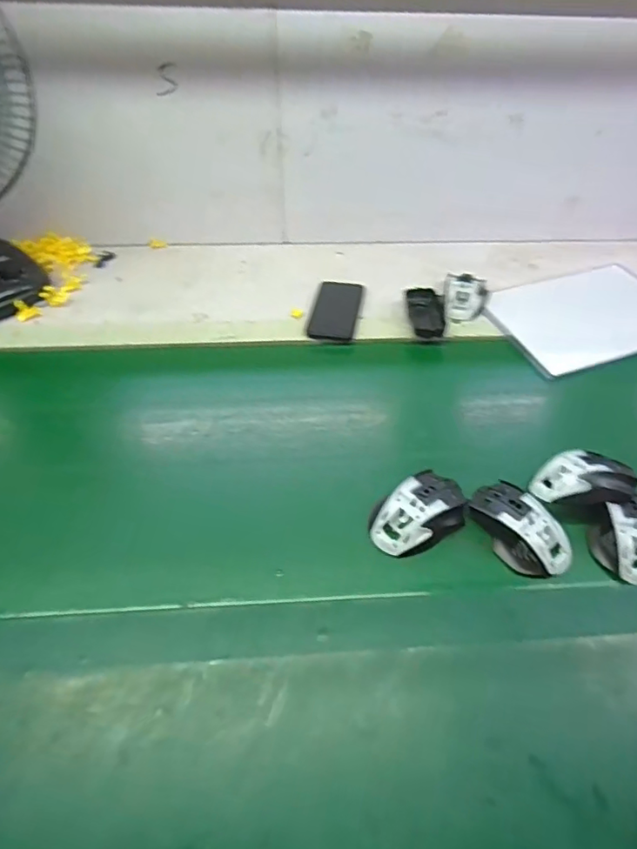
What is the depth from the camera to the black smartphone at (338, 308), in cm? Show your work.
Edge pixels: (342, 282), (328, 341)
Real size parallel to the image plane ≈ 9.5 cm
Size in the image = √((342 − 328)² + (341 − 282)²) = 61 px
Focal length ≈ 550 px
Depth = focal length × real size ÷ size in the image = 550 × 9.5 ÷ 61 = 85.7 cm
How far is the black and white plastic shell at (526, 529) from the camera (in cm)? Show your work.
Edge pixels: (483, 486), (558, 576)
Real size parallel to the image plane ≈ 12.6 cm
Size in the image = √((558 − 483)² + (576 − 486)²) = 117 px
Depth = focal length × real size ÷ size in the image = 550 × 12.6 ÷ 117 = 59.2 cm
